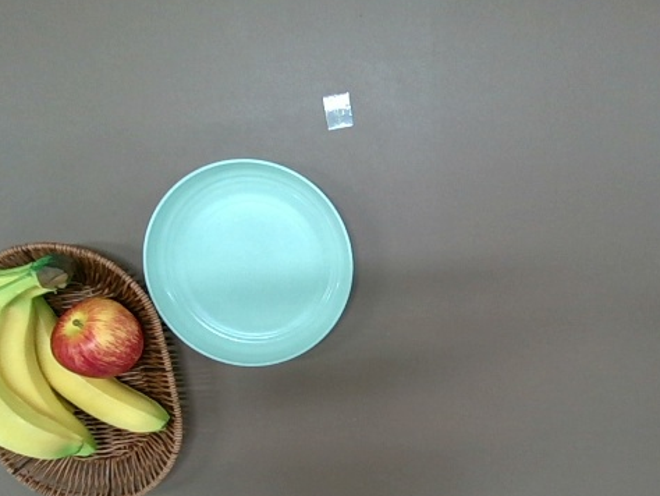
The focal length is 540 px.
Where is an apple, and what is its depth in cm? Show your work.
Location: (96, 336)
Opposite edges: (97, 297), (97, 376)
Apparent size = 376 - 297 = 79 px
Real size: about 7.3 cm
Depth = focal length * real size / apparent size = 540 * 7.3 / 79 = 49.9 cm
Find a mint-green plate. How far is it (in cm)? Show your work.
Location: (248, 250)
Opposite edges: (202, 169), (295, 356)
Apparent size = sqrt((295 - 202)^2 + (356 - 169)^2) = 209 px
Real size: about 19.6 cm
Depth = focal length * real size / apparent size = 540 * 19.6 / 209 = 50.6 cm
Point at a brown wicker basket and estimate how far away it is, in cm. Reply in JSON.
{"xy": [127, 466], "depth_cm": 57.9}
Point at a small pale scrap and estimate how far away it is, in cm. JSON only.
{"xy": [337, 106], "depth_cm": 49.6}
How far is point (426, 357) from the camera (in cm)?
56.2
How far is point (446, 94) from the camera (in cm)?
49.3
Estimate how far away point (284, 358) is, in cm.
53.6
